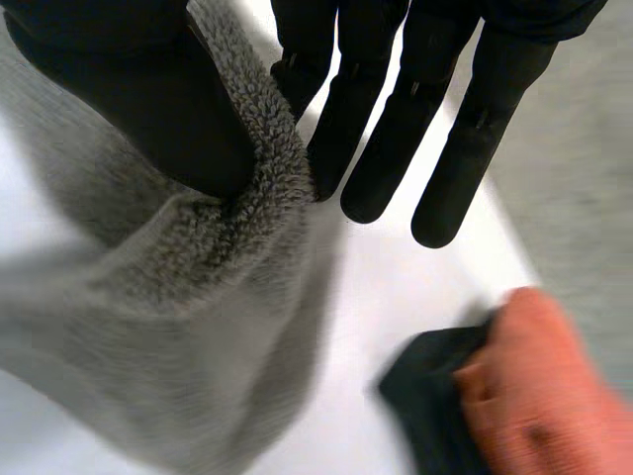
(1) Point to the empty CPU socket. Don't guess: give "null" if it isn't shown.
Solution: null
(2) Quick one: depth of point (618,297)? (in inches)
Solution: 20.4 inches from the camera.
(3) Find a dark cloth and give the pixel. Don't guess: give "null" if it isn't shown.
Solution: (435,397)
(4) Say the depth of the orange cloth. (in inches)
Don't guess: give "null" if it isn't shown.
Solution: It's about 9.4 inches away.
